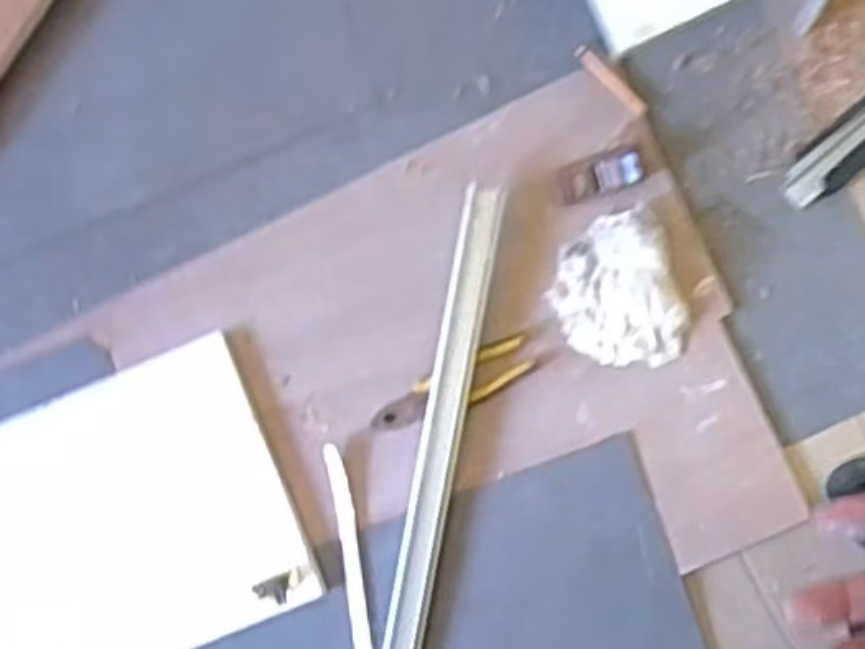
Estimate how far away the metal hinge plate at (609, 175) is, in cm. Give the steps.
Edges: (561, 189), (646, 165)
True span: about 10.3 cm
Apparent span = sqrt((646 - 561)^2 + (189 - 165)^2) = 88 px
Focal length: about 1030 px
Distance = focal length * true span / apparent span = 1030 * 10.3 / 88 = 120.6 cm
